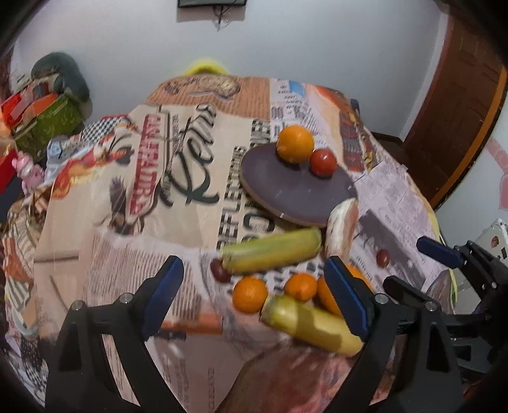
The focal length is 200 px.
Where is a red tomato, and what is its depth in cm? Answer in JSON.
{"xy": [323, 163], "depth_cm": 30.4}
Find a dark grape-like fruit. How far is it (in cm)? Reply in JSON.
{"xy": [220, 271], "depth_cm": 19.1}
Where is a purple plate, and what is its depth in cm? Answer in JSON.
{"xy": [292, 190], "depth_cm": 29.2}
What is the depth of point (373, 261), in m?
0.231
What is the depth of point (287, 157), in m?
0.314
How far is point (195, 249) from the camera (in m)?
0.218
